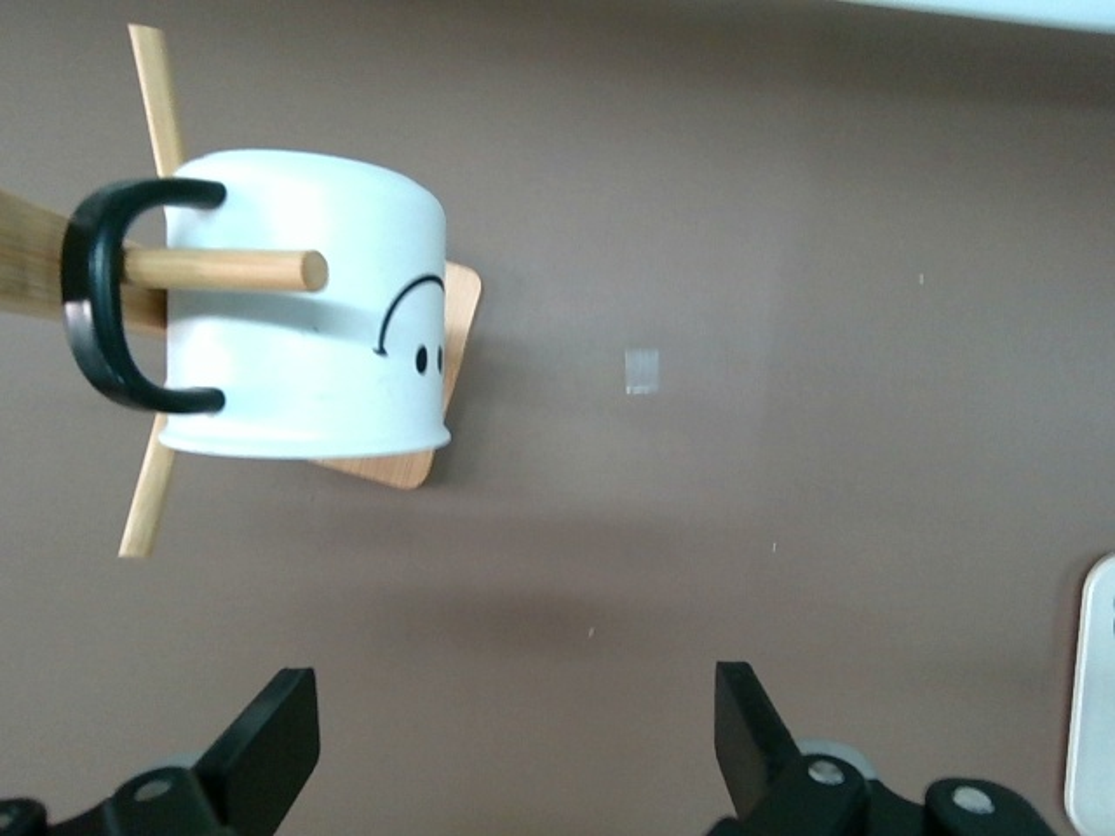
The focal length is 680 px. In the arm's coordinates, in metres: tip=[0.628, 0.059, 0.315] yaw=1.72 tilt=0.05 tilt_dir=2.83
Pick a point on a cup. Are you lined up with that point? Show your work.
Cup: pixel (307, 333)
Going straight down, the gripper lands at: (540, 492)
Offset right in the image: about -0.061 m
Offset up in the image: about 0.089 m
Image right, in the arm's axes = (cos(yaw), sin(yaw)) = (cos(1.72), sin(1.72)) = (-0.149, 0.989)
Image up, in the arm's axes = (-sin(yaw), cos(yaw)) = (-0.989, -0.149)
Move = offset right * image right + offset up * image up = -0.061 * (-0.149, 0.989) + 0.089 * (-0.989, -0.149) = (-0.079, -0.074) m
Target = tip + move = (0.628, 0.059) + (-0.079, -0.074) = (0.549, -0.015) m
Distance to move = sqrt((-0.079)^2 + (-0.074)^2) = 0.108 m
Lined up (within 0.02 m)? 0.108 >= 0.02, so no
